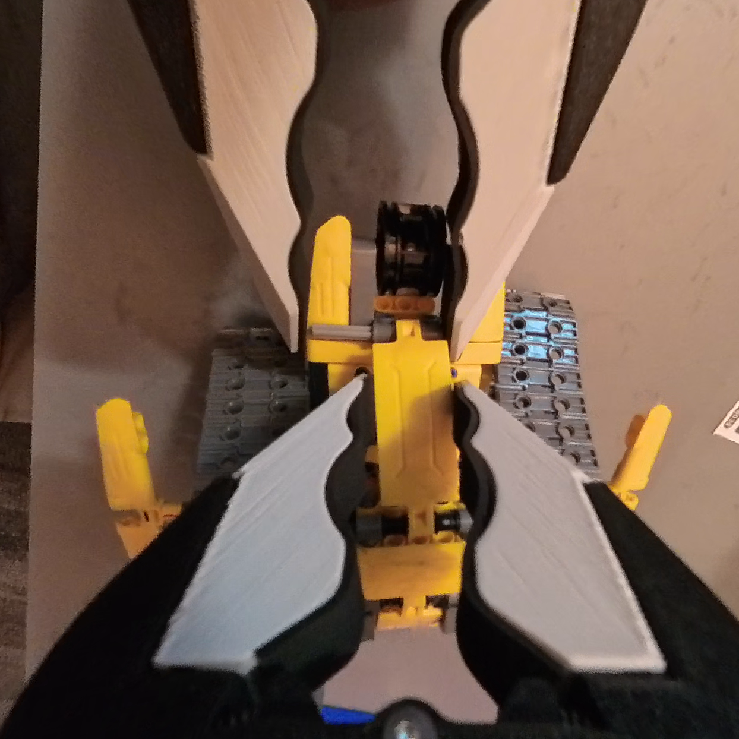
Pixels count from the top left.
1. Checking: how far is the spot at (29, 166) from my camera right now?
23.2cm
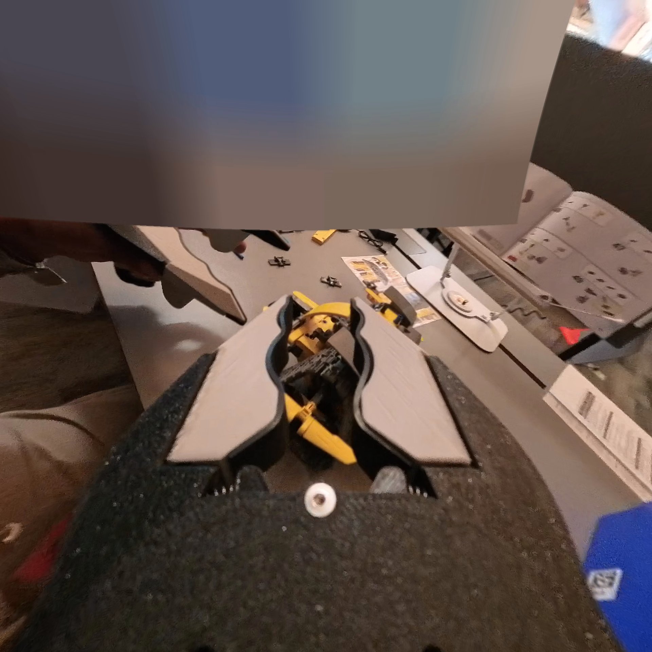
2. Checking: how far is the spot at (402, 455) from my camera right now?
6.5cm
